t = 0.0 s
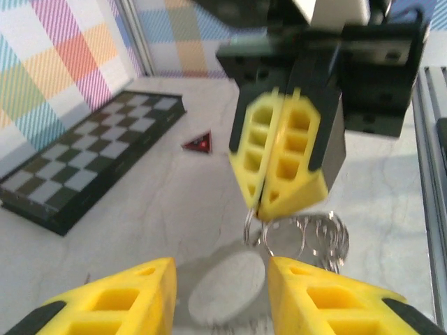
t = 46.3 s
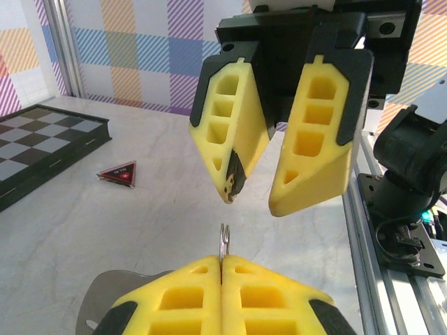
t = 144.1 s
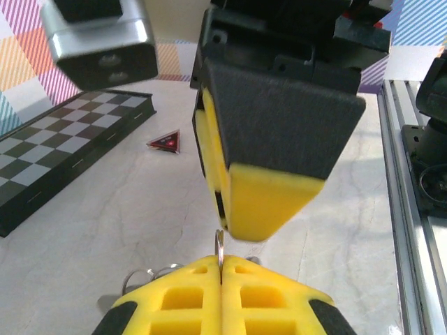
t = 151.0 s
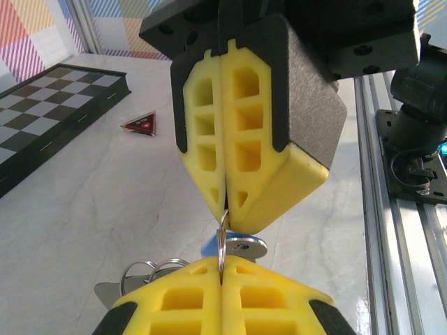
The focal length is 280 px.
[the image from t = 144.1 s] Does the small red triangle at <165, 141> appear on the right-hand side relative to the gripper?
no
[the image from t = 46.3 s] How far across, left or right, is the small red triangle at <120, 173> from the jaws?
left 0.160 m
